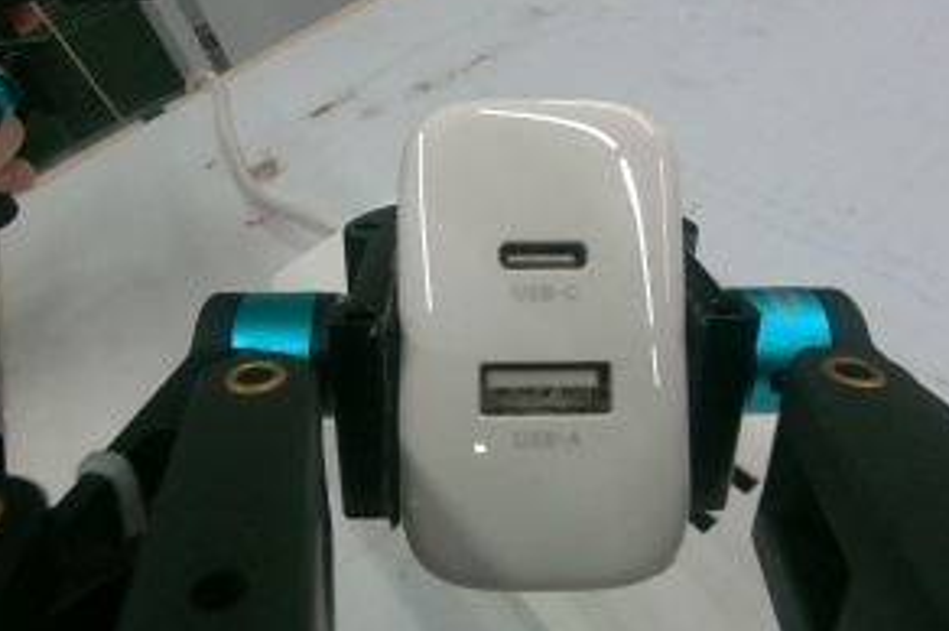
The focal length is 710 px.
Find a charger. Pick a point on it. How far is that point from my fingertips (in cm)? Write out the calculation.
Where the fingertips would meet: at (513, 342), depth ≈ 11.2 cm
Charger: at (541, 414), depth ≈ 8.4 cm
Forward = object depth - fingertip depth = 8.4 - 11.2 = -2.8 cm
Right of the fingertips ≈ 0.1 cm
Down from the fingertips ≈ 0.7 cm
Straight-line distance = √(forward² + right² + down²) = √((-2.8)² + 0.1² + 0.7²) = 2.9 cm
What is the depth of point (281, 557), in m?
0.052
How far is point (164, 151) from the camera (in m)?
0.497
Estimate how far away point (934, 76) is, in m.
0.297
